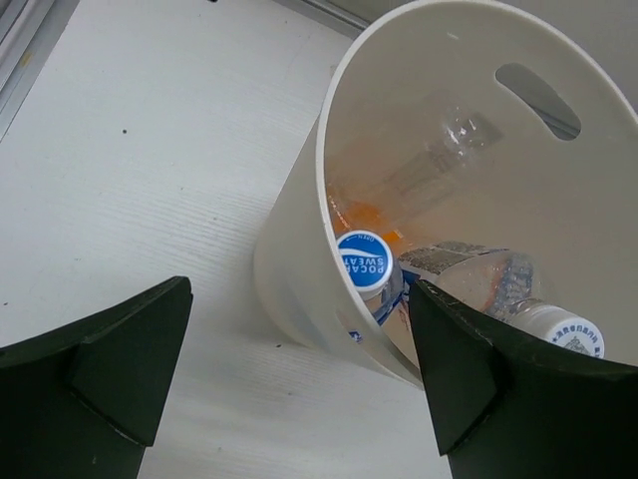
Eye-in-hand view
The camera's distance to the surface at x=553, y=78 comes out to 20.4 cm.
Along the camera's viewing axis, the surface at x=457, y=51 is 19.8 cm out.
From the lens, the surface at x=110, y=450 is about 9.3 cm away.
Taking the surface at x=56, y=343 as the reference, the surface at x=273, y=312 is farther away by 25.9 cm.
The camera depth at the surface at x=204, y=140 is 38.7 cm.
Seen from the camera, the surface at x=610, y=61 lies at a depth of 45.1 cm.
